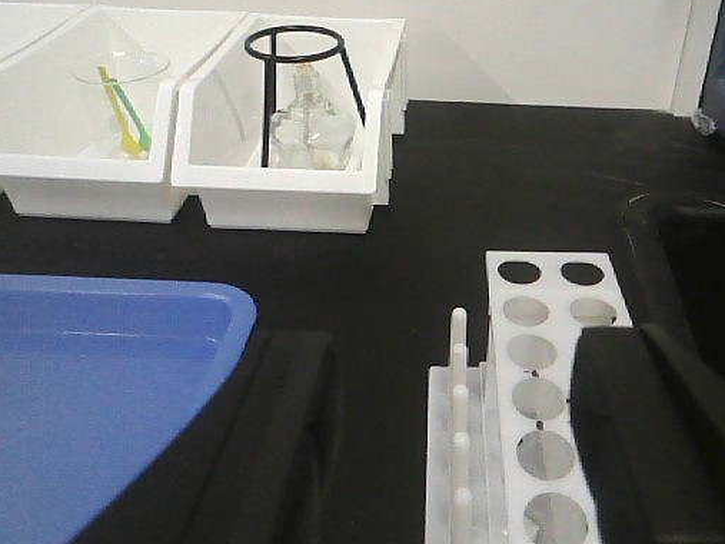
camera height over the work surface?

It's 13.2 in up.

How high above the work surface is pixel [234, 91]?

Its height is 2.9 in.

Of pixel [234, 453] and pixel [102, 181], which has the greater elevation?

Pixel [234, 453] is higher.

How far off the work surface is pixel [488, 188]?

Its height is 0.0 in.

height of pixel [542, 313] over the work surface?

It's 3.8 in up.

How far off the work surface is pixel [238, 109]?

It's 2.2 in up.

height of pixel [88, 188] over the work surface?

Its height is 1.4 in.

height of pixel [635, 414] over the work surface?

Its height is 10.3 in.

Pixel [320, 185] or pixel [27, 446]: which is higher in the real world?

Pixel [320, 185] is higher.

